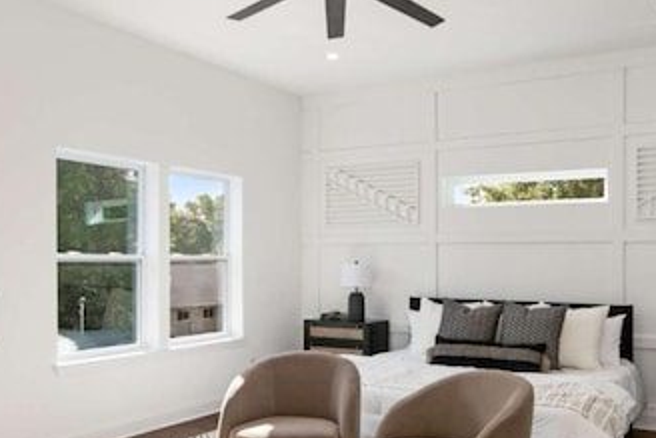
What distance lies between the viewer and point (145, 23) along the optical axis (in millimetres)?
4919

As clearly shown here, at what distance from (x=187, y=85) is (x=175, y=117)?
32 cm

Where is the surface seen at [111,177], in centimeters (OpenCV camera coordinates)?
(-165, -31, 517)

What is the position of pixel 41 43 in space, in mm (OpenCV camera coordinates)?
(-1887, -1155, 4595)

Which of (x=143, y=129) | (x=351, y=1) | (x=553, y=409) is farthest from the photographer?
(x=143, y=129)

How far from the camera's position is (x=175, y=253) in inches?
221

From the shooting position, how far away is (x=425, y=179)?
6.11 metres

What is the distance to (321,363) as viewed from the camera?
3.71 meters

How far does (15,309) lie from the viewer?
4.33 m

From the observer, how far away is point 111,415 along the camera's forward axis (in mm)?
4880

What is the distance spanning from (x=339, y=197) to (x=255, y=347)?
5.67 ft

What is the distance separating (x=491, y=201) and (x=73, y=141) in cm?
348

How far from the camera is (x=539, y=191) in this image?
5618mm

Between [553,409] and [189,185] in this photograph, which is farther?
[189,185]

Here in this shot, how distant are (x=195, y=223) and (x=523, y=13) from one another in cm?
323

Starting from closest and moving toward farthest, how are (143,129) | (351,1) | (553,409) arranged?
(553,409) < (351,1) < (143,129)

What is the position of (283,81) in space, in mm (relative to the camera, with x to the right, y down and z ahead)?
(-405, -1299, 6329)

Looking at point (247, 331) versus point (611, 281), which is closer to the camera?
point (611, 281)

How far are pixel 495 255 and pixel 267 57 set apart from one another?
2.62 metres

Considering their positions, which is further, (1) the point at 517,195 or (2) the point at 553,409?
(1) the point at 517,195

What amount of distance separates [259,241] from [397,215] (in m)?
1.36

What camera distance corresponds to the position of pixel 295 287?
6785 millimetres

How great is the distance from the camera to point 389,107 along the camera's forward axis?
21.0ft
